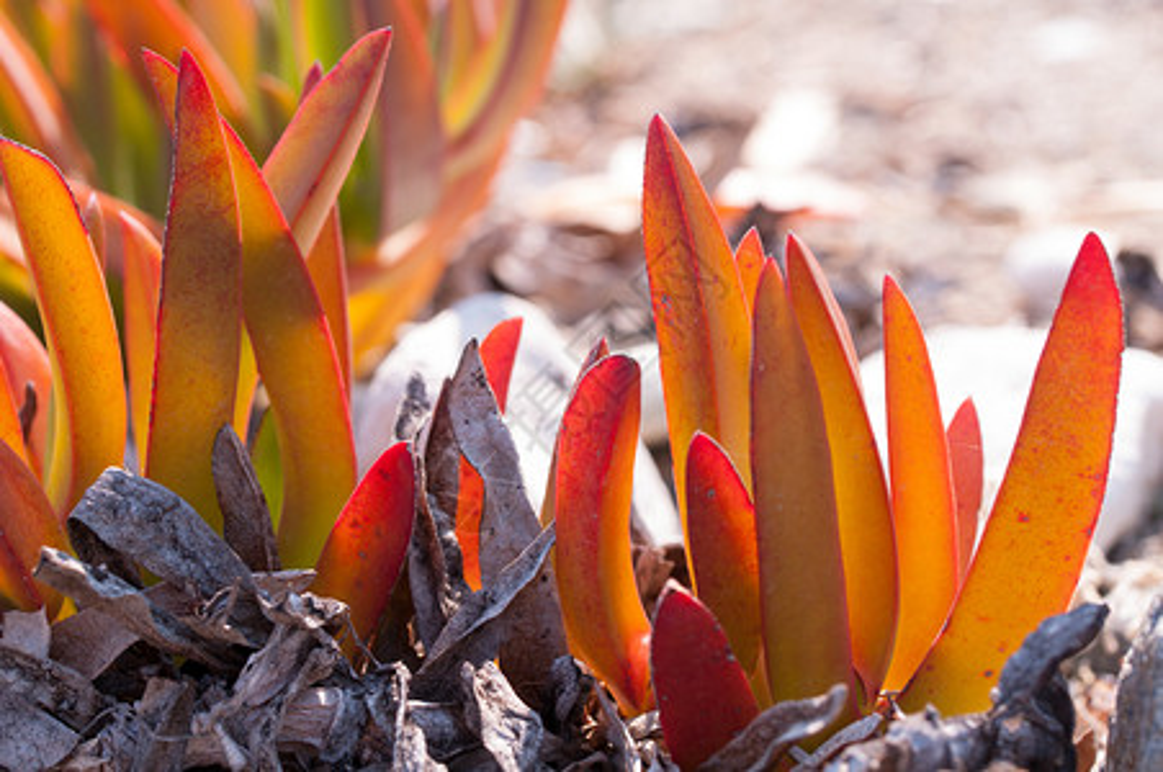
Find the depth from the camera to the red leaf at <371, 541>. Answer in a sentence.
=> It's roughly 12.8 inches from the lens.
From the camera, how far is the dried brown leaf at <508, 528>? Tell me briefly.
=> 13.0 inches.
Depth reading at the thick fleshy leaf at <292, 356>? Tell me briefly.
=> 12.9 inches.
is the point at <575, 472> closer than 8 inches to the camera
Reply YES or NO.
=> NO
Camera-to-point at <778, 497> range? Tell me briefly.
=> Roughly 11.9 inches from the viewpoint.
